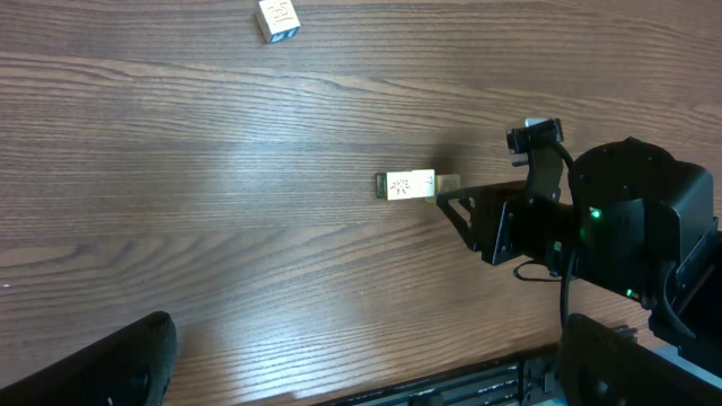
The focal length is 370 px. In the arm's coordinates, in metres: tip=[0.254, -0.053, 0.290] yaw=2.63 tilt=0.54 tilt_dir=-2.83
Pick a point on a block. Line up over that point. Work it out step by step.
Block: pixel (399, 185)
Going straight down, the gripper lands at: (250, 215)
Error right in the image: about 0.154 m
Error up in the image: about 0.032 m
Image right, in the arm's axes = (cos(yaw), sin(yaw)) = (cos(2.63), sin(2.63)) = (-0.872, 0.490)
Image up, in the arm's axes = (-sin(yaw), cos(yaw)) = (-0.490, -0.872)
Move = error right * image right + error up * image up = 0.154 * (-0.872, 0.490) + 0.032 * (-0.490, -0.872) = (-0.150, 0.048) m
Goal = tip + move = (0.254, -0.053) + (-0.150, 0.048) = (0.104, -0.005) m
Length of the move = sqrt((-0.150)^2 + 0.048^2) = 0.157 m
Already lined up (within 0.02 m)? 0.157 >= 0.02, so no
